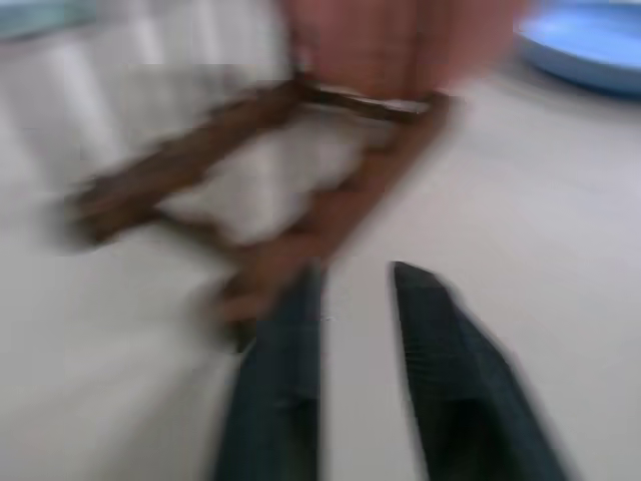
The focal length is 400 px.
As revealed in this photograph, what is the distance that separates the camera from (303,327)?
0.237 ft

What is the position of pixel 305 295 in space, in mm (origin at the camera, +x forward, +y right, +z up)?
(82, -3, -11)

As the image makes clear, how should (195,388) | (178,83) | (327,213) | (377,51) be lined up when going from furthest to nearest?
(178,83), (377,51), (327,213), (195,388)

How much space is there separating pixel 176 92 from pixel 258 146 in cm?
10.6

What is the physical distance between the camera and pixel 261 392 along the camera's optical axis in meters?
0.061

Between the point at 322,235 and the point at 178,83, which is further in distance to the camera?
the point at 178,83

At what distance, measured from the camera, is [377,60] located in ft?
0.734

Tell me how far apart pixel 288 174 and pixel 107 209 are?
0.094m

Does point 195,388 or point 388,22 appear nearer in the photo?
point 195,388

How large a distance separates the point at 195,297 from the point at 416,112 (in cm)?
16.6

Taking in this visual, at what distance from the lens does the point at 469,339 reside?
0.227ft

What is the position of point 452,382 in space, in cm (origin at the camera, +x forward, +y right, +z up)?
(6.3, 2.1, -2.2)

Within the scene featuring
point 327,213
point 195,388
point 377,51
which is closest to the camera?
point 195,388

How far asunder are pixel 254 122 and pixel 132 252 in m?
0.115

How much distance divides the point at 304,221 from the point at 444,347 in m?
0.105

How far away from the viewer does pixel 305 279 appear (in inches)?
3.47

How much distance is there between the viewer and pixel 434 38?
0.201m

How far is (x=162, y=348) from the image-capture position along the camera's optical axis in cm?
14.5

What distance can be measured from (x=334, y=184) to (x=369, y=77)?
8.9cm

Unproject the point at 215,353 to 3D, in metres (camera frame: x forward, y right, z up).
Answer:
(0.142, -0.038, -0.040)

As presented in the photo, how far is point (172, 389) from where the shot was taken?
0.133 meters

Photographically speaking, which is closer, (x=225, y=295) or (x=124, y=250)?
(x=225, y=295)

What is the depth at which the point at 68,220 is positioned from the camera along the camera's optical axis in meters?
0.178
